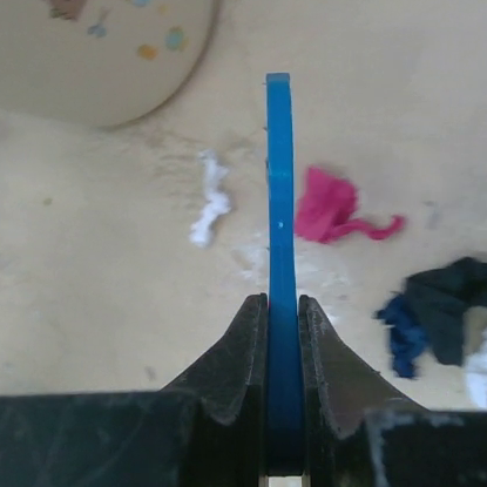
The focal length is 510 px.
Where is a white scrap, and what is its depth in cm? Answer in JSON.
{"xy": [220, 205], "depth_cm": 41.3}
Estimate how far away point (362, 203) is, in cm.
36.7
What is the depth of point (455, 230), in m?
0.34
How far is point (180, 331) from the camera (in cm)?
42.9
